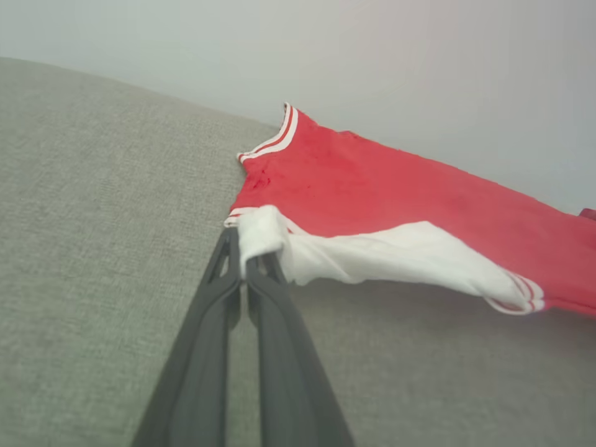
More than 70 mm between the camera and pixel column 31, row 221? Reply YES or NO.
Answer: YES
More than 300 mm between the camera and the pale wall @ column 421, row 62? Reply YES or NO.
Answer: YES
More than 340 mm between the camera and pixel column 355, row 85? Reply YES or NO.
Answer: YES
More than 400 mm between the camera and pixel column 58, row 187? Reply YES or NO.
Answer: NO
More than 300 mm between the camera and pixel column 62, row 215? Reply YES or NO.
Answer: NO
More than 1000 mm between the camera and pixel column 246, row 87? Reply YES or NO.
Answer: NO
